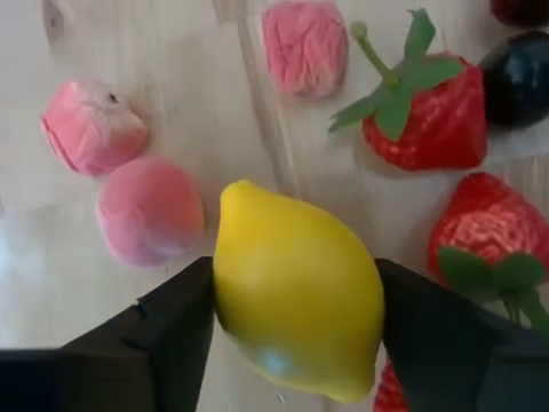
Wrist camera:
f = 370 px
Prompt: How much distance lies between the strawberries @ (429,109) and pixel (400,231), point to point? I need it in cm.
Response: 4.2

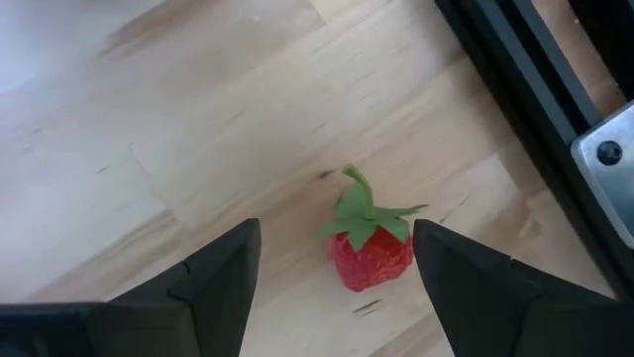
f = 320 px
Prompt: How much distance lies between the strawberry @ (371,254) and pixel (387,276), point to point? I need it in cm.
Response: 1.2

